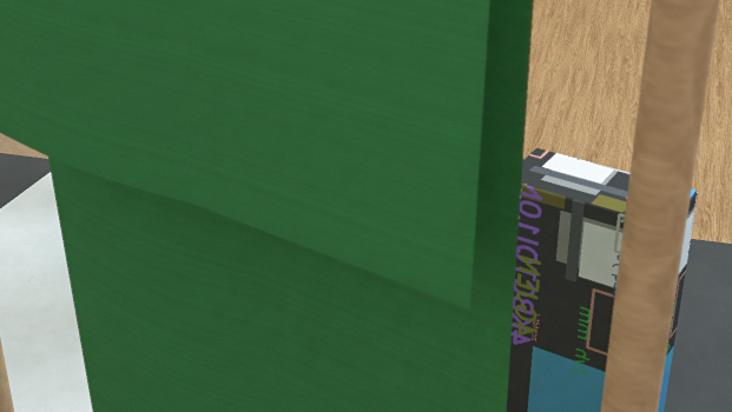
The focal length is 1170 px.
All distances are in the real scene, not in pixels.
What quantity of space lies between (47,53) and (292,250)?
0.286 feet

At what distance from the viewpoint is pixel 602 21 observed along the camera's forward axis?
2.874 meters

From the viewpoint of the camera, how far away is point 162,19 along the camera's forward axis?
291mm

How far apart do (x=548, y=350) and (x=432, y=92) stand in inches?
15.20

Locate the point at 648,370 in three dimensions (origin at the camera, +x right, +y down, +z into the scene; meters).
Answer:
(0.063, 0.036, 0.262)

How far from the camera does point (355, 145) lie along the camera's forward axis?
0.272 metres

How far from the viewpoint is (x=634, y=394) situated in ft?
0.872

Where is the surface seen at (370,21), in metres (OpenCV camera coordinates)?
(0.001, -0.040, 0.255)

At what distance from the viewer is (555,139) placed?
233.4 centimetres

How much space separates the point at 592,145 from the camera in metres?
2.311

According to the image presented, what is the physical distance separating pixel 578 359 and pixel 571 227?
77 millimetres

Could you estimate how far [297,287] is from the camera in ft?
1.122

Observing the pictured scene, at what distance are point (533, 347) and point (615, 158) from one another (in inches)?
66.81

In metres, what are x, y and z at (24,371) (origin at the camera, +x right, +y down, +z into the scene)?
(-0.208, 0.101, 0.715)

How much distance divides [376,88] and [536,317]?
370 mm

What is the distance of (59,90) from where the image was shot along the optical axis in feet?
1.058

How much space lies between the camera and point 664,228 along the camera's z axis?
243 mm
